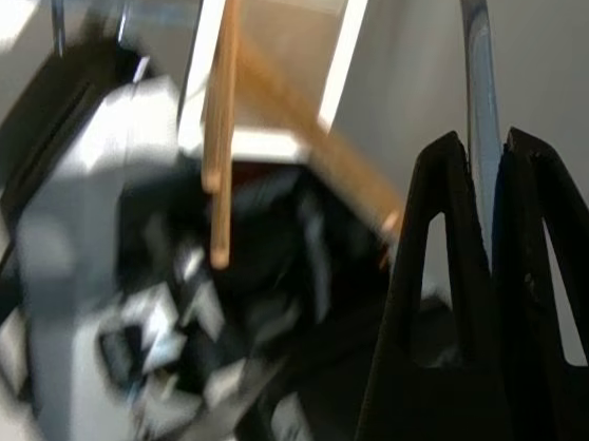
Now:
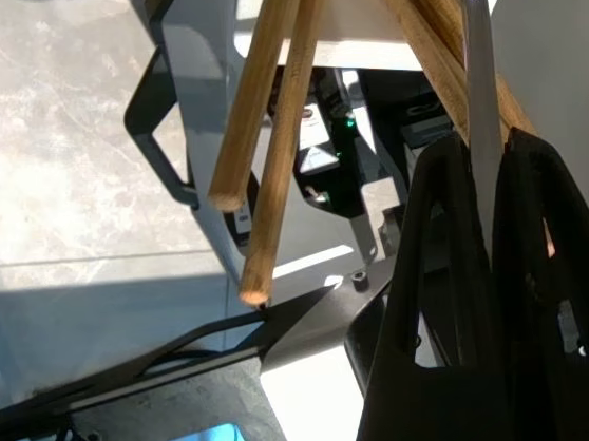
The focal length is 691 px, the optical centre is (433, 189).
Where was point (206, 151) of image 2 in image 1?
[52, 351]
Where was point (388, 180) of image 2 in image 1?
[236, 364]
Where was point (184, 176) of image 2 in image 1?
[17, 386]
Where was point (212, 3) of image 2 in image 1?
[70, 203]
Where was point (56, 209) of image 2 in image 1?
out of view
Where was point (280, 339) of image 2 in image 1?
out of view
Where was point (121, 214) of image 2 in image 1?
out of view
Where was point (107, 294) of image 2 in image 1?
out of view
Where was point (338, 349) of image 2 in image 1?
out of view
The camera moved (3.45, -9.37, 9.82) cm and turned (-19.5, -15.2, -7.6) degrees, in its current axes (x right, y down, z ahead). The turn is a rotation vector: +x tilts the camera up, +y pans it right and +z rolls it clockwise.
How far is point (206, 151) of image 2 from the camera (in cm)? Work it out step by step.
Same point in image 1: (52, 351)
Lens distortion: small
Corrected for the turn = (52, 351) rotated by (19.5, 15.2, 7.6) degrees = (267, 73)
Parallax in y = 73 - 151 = -78 px
Pixels from centre = 73 - 189 = -116 px
Depth = (focal length * move down - pixels from centre * move ahead) / parallax = (691 * (-9.37) - (-116) * 9.82) / (-78) = (-6474.67 - (-1139.12)) / (-78) = -5335.55 / (-78) = 68.4 cm
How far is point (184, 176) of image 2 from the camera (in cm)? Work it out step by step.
Same point in image 1: (17, 386)
Lens distortion: small
Corrected for the turn = (17, 386) rotated by (19.5, 15.2, 7.6) degrees = (240, 99)
Parallax in y = 99 - 176 = -77 px
Pixels from centre = 99 - 189 = -90 px
Depth = (focal length * move down - pixels from centre * move ahead) / parallax = (691 * (-9.37) - (-90) * 9.82) / (-77) = (-6474.67 - (-883.8)) / (-77) = -5590.87 / (-77) = 72.6 cm
